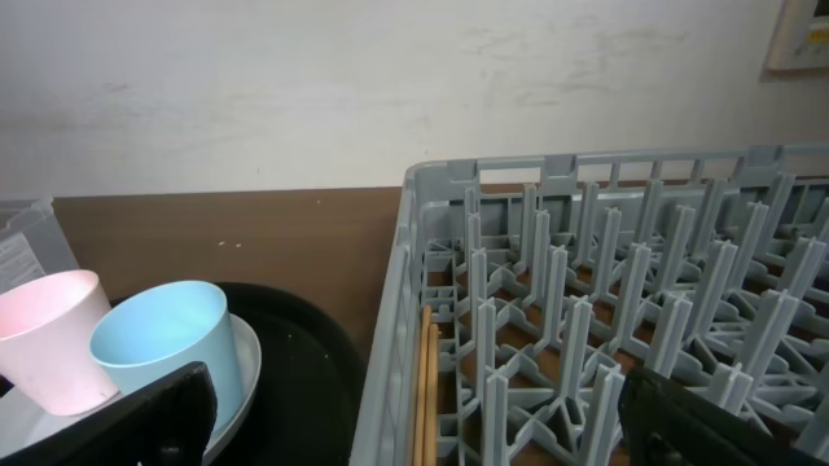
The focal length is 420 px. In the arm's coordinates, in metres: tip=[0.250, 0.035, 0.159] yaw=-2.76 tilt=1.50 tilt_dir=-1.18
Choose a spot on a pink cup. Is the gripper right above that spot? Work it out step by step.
Pink cup: pixel (49, 366)
Spot straight below the gripper: below the picture
Offset right in the picture ≈ -0.246 m
Offset up in the picture ≈ 0.127 m
Picture right, in the arm's axes = (cos(yaw), sin(yaw)) = (cos(-2.76), sin(-2.76)) = (-0.928, -0.372)
Picture up, in the arm's axes = (-sin(yaw), cos(yaw)) = (0.372, -0.928)
Move = offset right · picture right + offset up · picture up = -0.246 · (-0.928, -0.372) + 0.127 · (0.372, -0.928) = (0.276, -0.026) m
Goal = tip + move = (0.250, 0.035) + (0.276, -0.026) = (0.526, 0.009) m
Distance to move = √(0.276² + (-0.026)²) = 0.277 m
Lined up (within 0.02 m)? 0.277 ≥ 0.02, so no
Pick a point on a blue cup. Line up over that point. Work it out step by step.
Blue cup: pixel (165, 330)
Spot straight below the gripper: below the picture
Offset right in the picture ≈ -0.180 m
Offset up in the picture ≈ 0.152 m
Picture right, in the arm's axes = (cos(yaw), sin(yaw)) = (cos(-2.76), sin(-2.76)) = (-0.928, -0.372)
Picture up, in the arm's axes = (-sin(yaw), cos(yaw)) = (0.372, -0.928)
Move = offset right · picture right + offset up · picture up = -0.180 · (-0.928, -0.372) + 0.152 · (0.372, -0.928) = (0.224, -0.074) m
Goal = tip + move = (0.250, 0.035) + (0.224, -0.074) = (0.474, -0.039) m
Distance to move = √(0.224² + (-0.074)²) = 0.236 m
Lined up to begin with (within 0.02 m)? 0.236 ≥ 0.02, so no
